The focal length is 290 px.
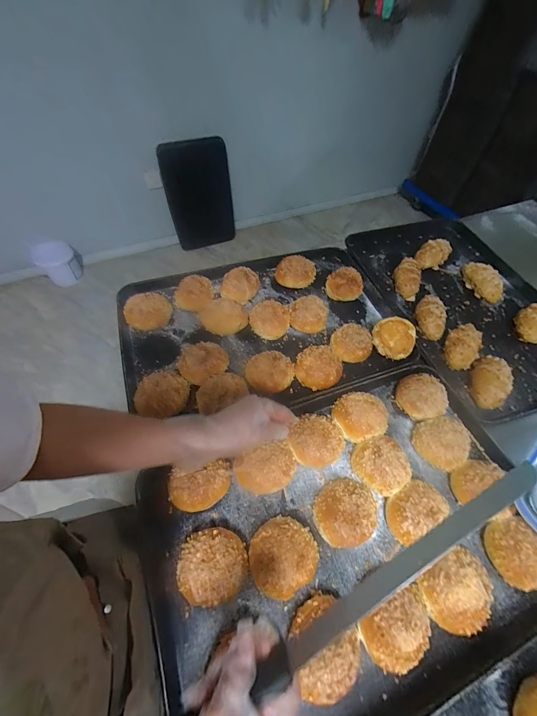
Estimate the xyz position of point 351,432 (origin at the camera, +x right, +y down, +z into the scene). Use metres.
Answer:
(0.146, 0.132, 0.506)

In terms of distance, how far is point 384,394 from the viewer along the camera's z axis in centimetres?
58.8

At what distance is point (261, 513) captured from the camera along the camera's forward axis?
17.99 inches

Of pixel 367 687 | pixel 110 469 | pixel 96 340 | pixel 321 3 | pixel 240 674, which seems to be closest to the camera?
pixel 240 674

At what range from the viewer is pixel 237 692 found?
21.2 centimetres

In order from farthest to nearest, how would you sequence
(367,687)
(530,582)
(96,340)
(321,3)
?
(321,3) > (96,340) > (530,582) > (367,687)

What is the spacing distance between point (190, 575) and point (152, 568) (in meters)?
0.074

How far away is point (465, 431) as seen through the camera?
1.675ft

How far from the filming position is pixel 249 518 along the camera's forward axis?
453mm

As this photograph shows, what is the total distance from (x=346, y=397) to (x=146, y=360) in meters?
0.406

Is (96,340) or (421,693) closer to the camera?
(421,693)

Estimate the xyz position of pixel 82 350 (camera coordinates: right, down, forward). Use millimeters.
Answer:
(-883, -34, 1366)

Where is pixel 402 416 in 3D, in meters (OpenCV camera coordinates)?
(0.261, 0.114, 0.561)

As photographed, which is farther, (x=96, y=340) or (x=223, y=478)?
(x=96, y=340)

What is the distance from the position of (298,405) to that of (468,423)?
13.22 inches

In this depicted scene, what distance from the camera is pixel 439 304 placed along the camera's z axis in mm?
679

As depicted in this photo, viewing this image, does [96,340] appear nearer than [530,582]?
No

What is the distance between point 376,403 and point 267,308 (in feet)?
0.975

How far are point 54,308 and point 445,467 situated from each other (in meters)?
1.755

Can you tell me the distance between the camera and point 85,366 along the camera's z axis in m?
1.323

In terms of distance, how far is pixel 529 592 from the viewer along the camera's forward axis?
0.416 metres

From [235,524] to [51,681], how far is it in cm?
30.0

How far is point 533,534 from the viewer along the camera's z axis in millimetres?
413
